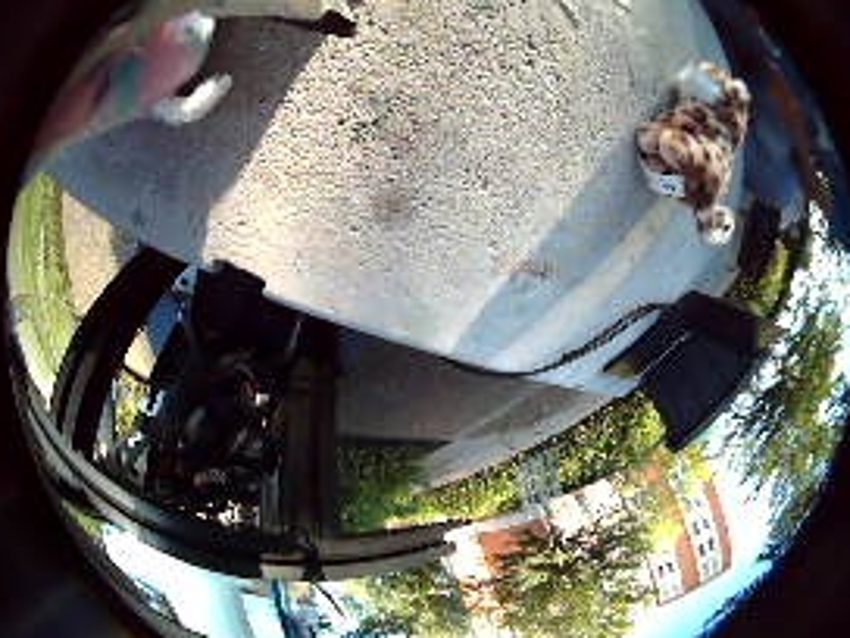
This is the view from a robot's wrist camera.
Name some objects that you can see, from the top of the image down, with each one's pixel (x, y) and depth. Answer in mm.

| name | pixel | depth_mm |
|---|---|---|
| green tree | [626, 433] | 2747 |
| green tree | [379, 483] | 1542 |
| green tree | [489, 492] | 3669 |

